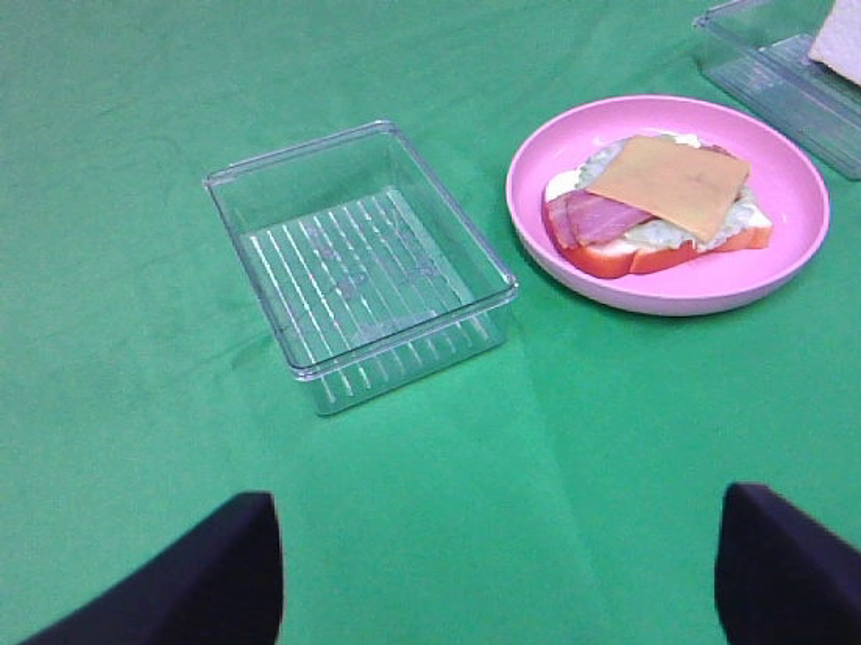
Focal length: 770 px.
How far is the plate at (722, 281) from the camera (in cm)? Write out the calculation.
Actual span: about 20.7 cm
Edge pixels: (507, 205), (829, 205)
Span in the image = 829 - 507 = 322 px
Distance = focal length * actual span / span in the image = 770 * 20.7 / 322 = 49.5 cm
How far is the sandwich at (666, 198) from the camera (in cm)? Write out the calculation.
Actual span: about 13.6 cm
Edge pixels: (546, 226), (745, 181)
Span in the image = sqrt((745 - 546)^2 + (226 - 181)^2) = 204 px
Distance = focal length * actual span / span in the image = 770 * 13.6 / 204 = 51.3 cm
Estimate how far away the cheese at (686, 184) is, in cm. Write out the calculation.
Actual span: about 8.5 cm
Edge pixels: (618, 154), (731, 204)
Span in the image = sqrt((731 - 618)^2 + (204 - 154)^2) = 124 px
Distance = focal length * actual span / span in the image = 770 * 8.5 / 124 = 52.8 cm
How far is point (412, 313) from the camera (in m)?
0.482
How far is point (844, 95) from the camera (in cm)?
63.4
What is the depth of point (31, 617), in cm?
36.3
